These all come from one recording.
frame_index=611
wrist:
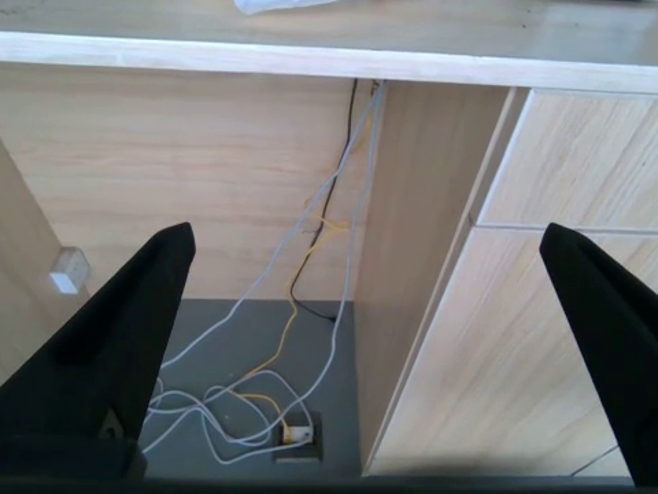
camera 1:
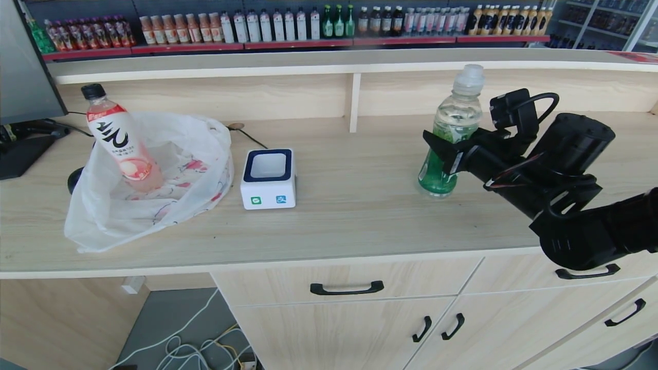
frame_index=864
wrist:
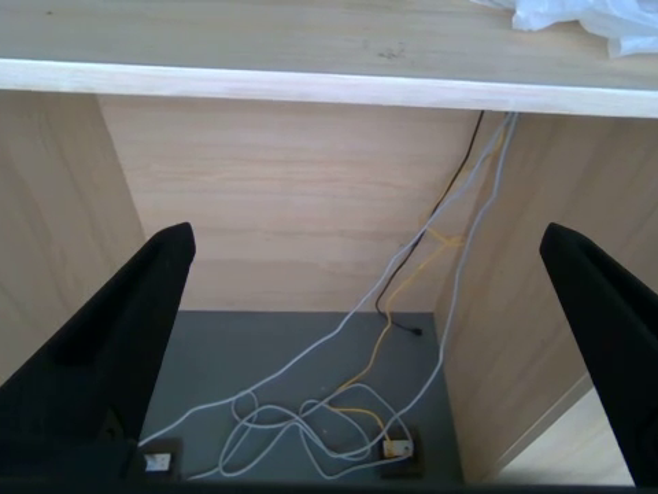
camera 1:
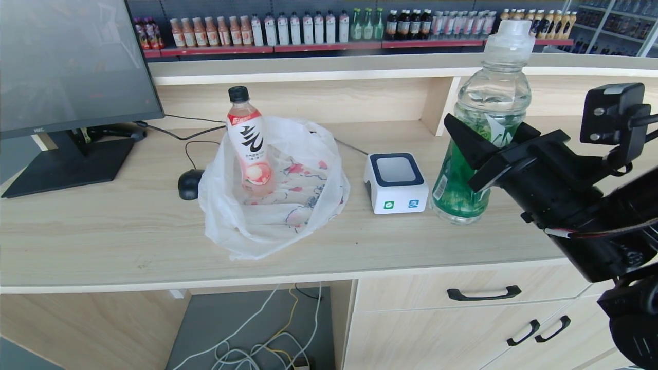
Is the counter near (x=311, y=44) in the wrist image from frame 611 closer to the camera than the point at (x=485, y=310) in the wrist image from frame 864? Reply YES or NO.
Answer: YES
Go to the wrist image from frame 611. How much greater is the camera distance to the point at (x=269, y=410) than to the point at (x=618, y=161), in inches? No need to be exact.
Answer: 29 inches
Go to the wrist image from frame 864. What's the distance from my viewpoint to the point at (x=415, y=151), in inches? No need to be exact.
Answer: 36 inches
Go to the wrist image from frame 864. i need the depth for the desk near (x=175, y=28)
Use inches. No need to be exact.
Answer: 12 inches
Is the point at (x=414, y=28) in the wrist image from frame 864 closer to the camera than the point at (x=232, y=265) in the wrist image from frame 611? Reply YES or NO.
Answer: YES
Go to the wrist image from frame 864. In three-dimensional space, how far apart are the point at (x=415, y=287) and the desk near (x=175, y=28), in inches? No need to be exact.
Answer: 39 inches
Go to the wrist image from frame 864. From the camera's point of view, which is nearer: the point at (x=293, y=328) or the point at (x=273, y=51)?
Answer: the point at (x=273, y=51)
